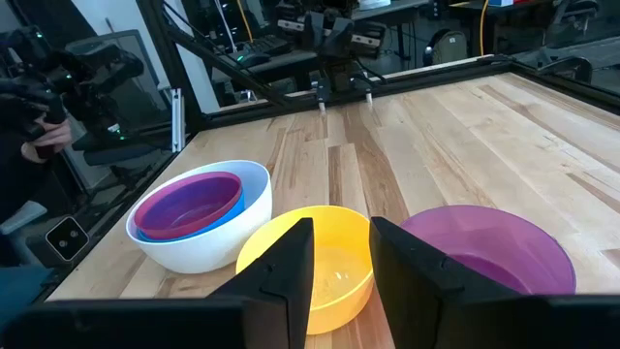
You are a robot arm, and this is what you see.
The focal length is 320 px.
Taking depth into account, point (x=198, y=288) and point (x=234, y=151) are 333 mm apart.
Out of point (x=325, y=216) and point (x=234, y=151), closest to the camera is point (x=325, y=216).
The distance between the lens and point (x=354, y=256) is 289 mm.
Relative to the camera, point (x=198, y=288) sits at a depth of 306 mm.
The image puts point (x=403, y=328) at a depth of 77 mm.
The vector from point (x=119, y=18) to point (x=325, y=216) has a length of 2828 mm.
